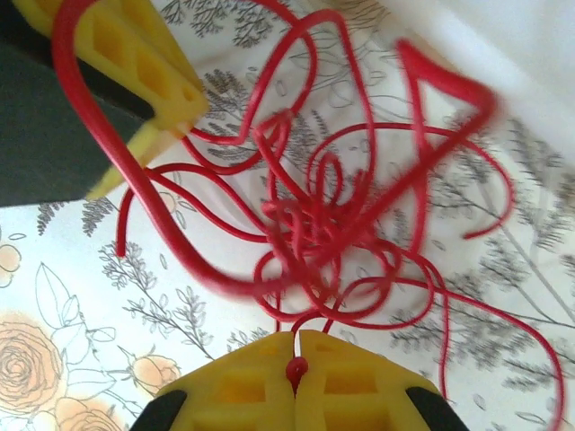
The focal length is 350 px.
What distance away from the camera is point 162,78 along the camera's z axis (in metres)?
0.083

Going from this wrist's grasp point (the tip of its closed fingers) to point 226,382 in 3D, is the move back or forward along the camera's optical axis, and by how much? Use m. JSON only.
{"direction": "back", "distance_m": 0.023}

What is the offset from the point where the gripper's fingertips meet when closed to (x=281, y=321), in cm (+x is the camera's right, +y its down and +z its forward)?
(-0.4, 0.3, 3.3)

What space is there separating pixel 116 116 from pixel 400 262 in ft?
0.317

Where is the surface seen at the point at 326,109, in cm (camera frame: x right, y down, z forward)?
(1.2, -3.6, 11.9)

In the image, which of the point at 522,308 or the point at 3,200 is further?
the point at 522,308

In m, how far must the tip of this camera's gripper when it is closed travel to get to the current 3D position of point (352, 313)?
0.036

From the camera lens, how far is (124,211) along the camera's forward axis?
12.7cm

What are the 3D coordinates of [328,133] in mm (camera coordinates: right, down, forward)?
(13, -28, 120)

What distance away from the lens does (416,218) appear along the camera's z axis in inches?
4.69

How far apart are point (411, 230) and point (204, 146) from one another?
0.078 metres

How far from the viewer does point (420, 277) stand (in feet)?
0.397

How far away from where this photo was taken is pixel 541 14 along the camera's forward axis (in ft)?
0.247

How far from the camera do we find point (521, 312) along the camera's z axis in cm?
11.9

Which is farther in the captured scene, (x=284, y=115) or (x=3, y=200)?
(x=284, y=115)

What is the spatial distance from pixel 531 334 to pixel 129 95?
5.56 inches

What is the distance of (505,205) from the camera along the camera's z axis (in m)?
0.117

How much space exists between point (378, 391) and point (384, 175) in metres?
0.074

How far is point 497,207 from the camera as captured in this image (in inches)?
4.62

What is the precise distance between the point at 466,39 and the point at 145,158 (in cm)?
8.2

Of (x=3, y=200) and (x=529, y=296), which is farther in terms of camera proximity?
(x=529, y=296)

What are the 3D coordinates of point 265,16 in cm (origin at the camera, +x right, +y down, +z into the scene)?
(-0.8, -6.8, 11.9)

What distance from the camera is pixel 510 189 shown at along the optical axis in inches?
4.58

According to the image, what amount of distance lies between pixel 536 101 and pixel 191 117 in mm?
85

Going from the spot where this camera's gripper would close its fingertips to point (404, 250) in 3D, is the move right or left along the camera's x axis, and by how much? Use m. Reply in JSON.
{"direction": "right", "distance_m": 0.038}
